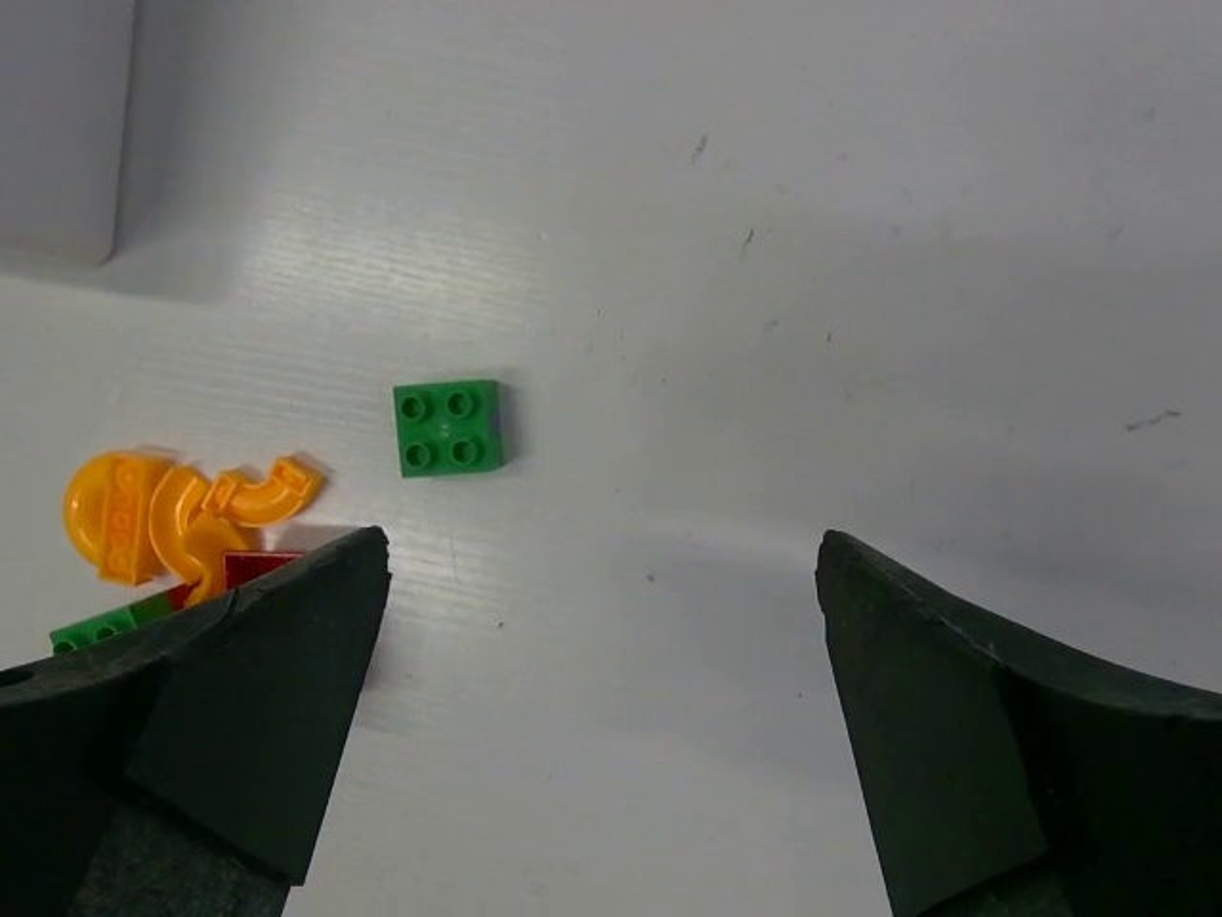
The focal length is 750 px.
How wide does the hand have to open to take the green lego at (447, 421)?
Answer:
0.035 metres
